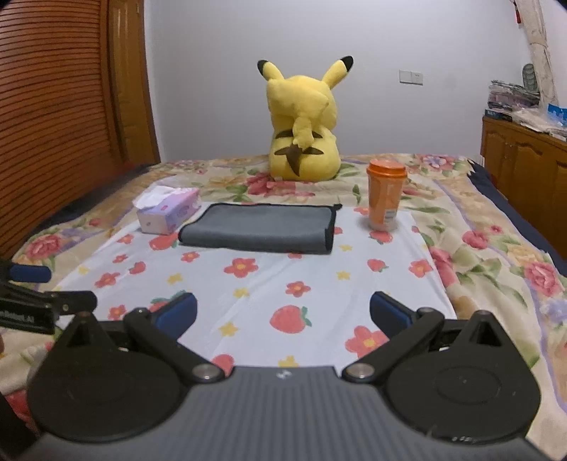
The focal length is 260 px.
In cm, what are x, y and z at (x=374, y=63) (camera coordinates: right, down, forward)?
(59.3, -112.9, 141.8)

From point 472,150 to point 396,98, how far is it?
71.1 cm

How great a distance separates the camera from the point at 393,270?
40.3 centimetres

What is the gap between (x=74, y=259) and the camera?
0.488 meters

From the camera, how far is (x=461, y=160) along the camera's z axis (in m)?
0.902

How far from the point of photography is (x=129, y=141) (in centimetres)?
161.1

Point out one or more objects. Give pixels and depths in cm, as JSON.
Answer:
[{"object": "sheet", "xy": [284, 284], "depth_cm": 39.2}]

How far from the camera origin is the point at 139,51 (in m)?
1.468

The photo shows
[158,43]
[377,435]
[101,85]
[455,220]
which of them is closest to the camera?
[377,435]

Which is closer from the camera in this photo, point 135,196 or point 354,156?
point 135,196

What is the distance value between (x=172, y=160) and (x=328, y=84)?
165.3 centimetres

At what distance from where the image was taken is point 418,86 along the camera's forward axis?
1.424 meters

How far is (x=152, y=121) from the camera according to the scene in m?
1.831

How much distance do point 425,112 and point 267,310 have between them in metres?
1.795

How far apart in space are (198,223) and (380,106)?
1.556 meters

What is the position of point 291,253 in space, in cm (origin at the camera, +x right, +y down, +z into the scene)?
(1.0, 3.7, 46.5)

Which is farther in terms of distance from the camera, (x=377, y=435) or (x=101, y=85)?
(x=101, y=85)

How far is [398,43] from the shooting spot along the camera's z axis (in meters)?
1.300
